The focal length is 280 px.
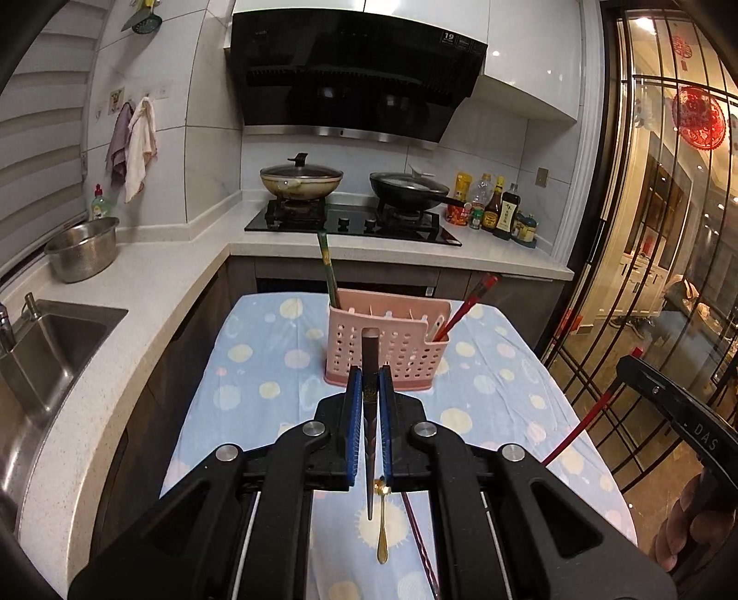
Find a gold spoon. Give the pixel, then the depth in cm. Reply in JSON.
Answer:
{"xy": [382, 522], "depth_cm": 25.9}

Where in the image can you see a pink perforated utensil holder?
[386,351]

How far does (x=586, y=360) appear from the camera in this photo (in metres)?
0.965

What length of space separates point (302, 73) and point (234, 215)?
610 mm

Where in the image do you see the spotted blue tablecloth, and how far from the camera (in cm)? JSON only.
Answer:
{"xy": [258, 369], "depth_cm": 44.1}

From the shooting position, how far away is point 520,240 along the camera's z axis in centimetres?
119.2

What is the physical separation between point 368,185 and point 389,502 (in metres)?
1.282

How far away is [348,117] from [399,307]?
0.984m

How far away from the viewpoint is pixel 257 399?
391 mm

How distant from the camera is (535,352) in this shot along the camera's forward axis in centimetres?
123.2

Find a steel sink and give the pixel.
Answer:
(46, 351)

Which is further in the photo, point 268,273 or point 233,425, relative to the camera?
point 268,273

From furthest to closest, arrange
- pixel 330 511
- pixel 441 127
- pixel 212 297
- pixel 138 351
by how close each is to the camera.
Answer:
pixel 441 127
pixel 212 297
pixel 138 351
pixel 330 511

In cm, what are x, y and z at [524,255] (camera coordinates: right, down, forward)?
(63.9, -17.9, 104.0)

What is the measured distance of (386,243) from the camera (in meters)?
0.888

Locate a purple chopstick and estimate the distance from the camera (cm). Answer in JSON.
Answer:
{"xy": [416, 531], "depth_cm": 24.8}

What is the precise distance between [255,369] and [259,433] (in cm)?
12.7

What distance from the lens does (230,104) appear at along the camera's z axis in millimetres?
827

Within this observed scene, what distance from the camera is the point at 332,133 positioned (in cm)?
109.2

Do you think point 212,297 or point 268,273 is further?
point 268,273

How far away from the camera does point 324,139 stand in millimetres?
1144

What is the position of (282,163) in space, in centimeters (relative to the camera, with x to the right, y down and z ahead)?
(-41.0, -63.4, 117.5)
